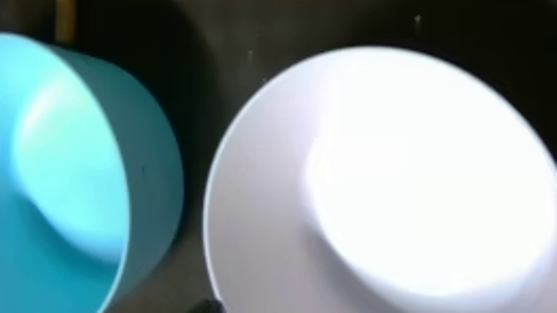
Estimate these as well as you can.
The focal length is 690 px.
Estimate the camera's range to the surface at 223,28.
Answer:
From the lens, the surface at 223,28 is about 10.8 inches away.
depth check: the surface at 100,269 beyond the surface at 528,309?
Answer:
yes
Assess if the surface at 452,43 is at a larger distance from the camera than the surface at 51,108.
Answer:
no
In this picture, how far from the camera is the surface at 117,121?
Answer:
The depth at the surface at 117,121 is 10.1 inches.
